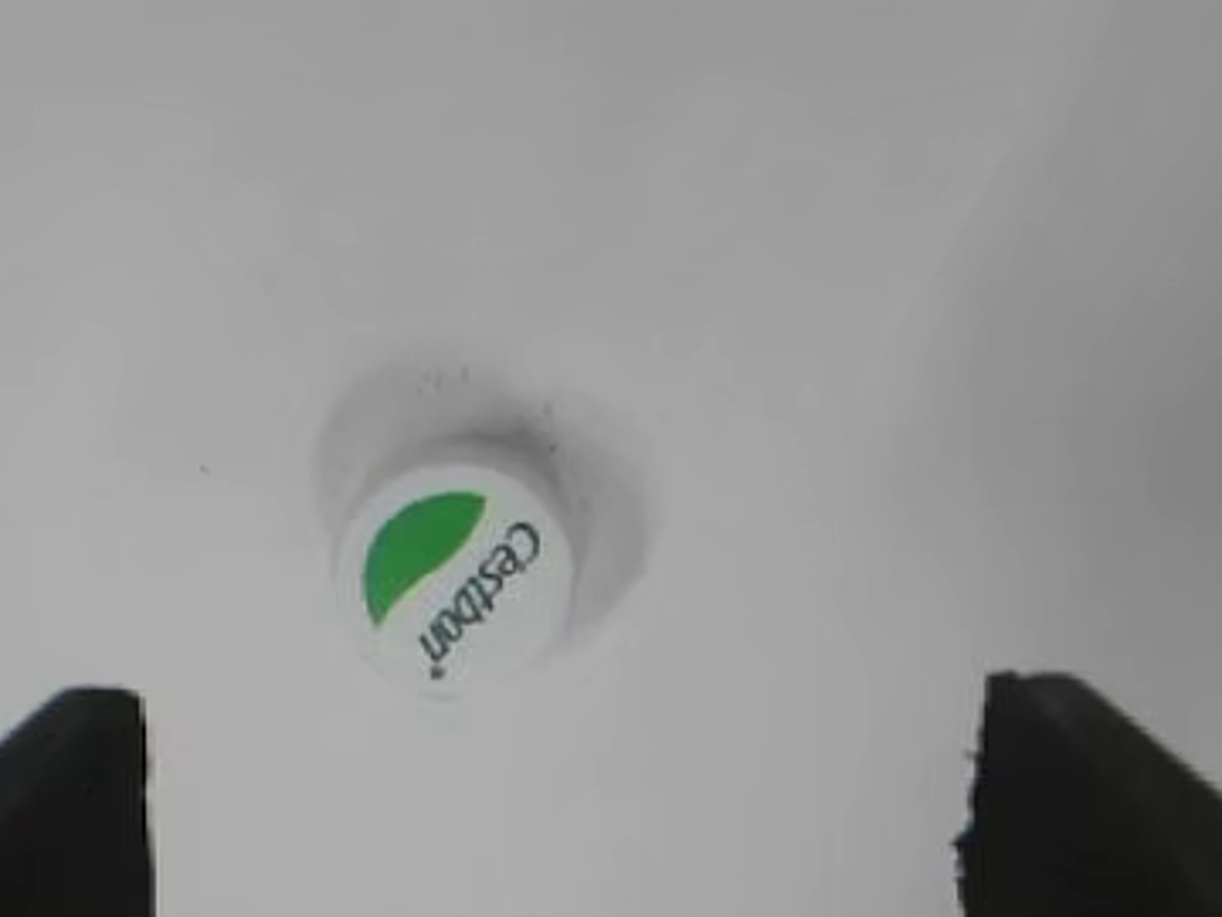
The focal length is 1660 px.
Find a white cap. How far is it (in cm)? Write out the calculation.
Location: (456, 551)
Edges: (348, 614), (565, 527)
Size in the image = sqrt((565 - 348)^2 + (614 - 527)^2) = 234 px
Real size ≈ 2.9 cm
Depth = focal length * real size / size in the image = 1660 * 2.9 / 234 = 20.6 cm
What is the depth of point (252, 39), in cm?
20.1
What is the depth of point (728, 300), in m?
0.210
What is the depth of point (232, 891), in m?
0.228
